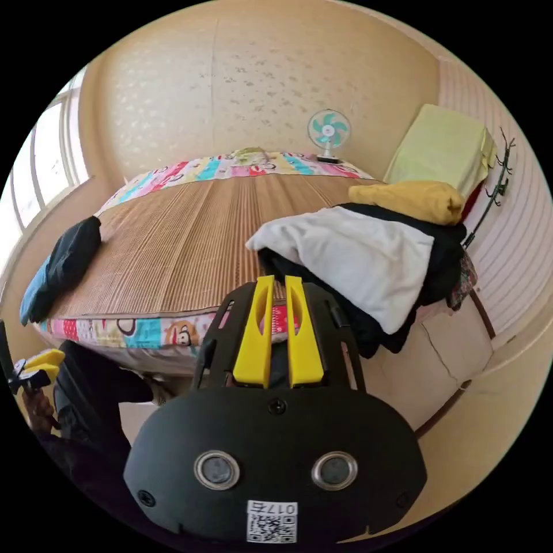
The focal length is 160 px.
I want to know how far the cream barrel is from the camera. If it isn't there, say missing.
missing
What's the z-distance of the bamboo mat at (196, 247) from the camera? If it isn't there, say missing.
0.443 metres
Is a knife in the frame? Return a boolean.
false
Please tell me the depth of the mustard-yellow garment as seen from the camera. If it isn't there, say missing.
0.294 metres
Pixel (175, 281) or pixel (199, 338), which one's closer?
pixel (199, 338)
